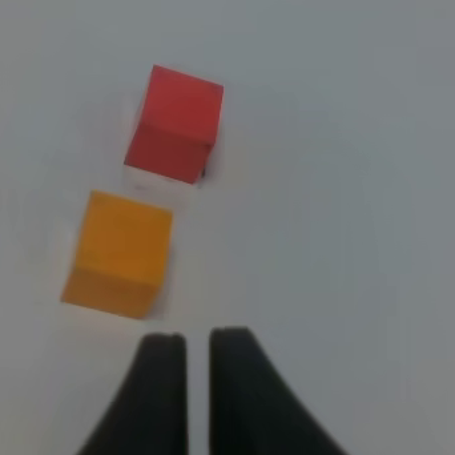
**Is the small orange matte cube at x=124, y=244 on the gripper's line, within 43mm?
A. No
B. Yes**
A

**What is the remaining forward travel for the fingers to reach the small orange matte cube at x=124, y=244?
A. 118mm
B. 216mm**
B

